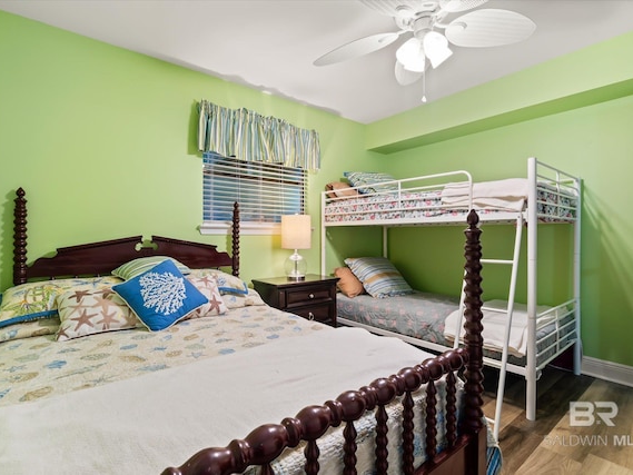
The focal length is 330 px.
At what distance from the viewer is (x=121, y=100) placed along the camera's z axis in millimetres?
2464

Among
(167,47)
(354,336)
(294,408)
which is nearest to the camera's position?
(294,408)

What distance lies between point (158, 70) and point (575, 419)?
12.2 ft

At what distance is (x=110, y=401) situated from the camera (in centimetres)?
93

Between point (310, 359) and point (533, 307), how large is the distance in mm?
1553

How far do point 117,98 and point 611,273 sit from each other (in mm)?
3929

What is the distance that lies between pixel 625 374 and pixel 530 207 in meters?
1.61

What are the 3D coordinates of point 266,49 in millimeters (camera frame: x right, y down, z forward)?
(-360, -1363, 2430)

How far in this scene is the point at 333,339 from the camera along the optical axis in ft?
4.71

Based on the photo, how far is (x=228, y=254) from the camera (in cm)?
293

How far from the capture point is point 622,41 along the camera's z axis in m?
2.20

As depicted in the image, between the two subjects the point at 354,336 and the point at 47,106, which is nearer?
the point at 354,336

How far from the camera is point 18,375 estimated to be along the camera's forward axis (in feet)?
3.92

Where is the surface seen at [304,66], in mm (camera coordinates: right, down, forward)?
(-94, -1365, 2664)

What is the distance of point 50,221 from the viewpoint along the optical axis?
2.21m

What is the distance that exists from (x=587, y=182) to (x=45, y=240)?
3.97 m

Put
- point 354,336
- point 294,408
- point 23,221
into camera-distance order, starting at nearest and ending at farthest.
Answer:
point 294,408
point 354,336
point 23,221

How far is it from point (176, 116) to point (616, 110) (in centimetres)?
341

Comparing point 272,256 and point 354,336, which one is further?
point 272,256

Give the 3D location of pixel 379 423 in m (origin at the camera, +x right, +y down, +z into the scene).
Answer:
(0.17, 0.49, 0.87)

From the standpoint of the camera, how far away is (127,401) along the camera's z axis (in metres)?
0.93

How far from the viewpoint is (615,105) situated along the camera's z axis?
249 cm

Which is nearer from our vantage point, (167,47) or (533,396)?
(533,396)
